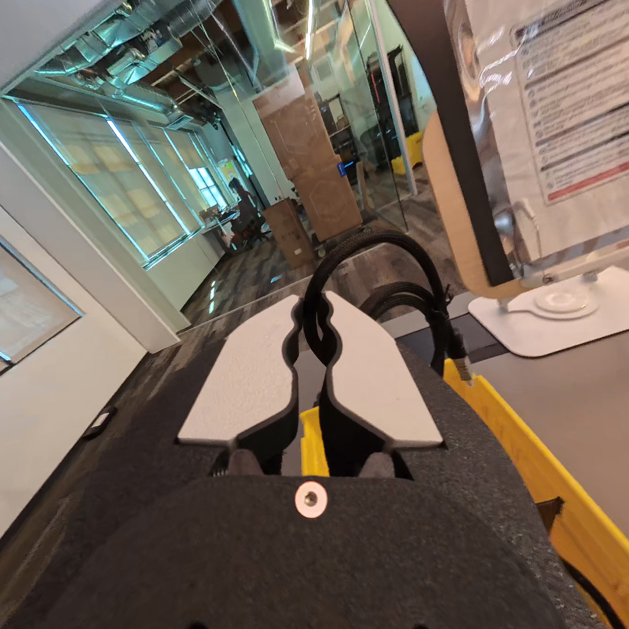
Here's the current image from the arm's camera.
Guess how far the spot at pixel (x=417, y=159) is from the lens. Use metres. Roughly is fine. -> Roughly 4.87 metres from the viewpoint.
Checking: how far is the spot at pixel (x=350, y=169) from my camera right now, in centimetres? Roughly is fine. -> Approximately 434 centimetres.
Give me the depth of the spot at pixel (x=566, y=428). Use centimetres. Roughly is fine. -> Around 30 centimetres.
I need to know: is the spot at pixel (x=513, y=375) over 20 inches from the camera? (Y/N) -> N.
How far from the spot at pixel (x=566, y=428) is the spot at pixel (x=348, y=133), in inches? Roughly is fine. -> That's roughly 210 inches.
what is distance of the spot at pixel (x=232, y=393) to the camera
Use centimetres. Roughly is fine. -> Maybe 7 centimetres.
